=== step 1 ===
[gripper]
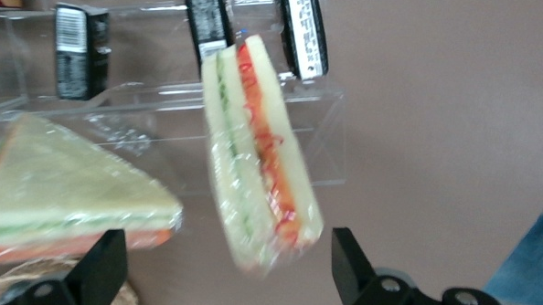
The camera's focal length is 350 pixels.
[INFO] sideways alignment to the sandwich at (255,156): 10 millimetres right.
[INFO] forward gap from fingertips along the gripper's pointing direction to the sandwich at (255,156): 57 millimetres.
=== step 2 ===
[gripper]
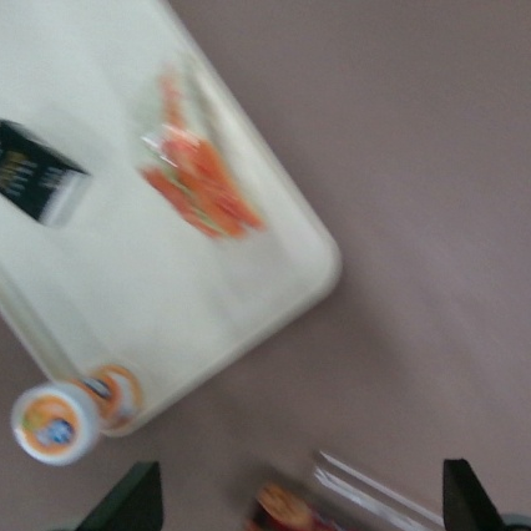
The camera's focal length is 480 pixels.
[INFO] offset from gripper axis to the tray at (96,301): 197 millimetres left and 20 millimetres up.
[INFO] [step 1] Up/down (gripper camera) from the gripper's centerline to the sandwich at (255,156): Up.
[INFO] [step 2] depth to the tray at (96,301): 408 millimetres.
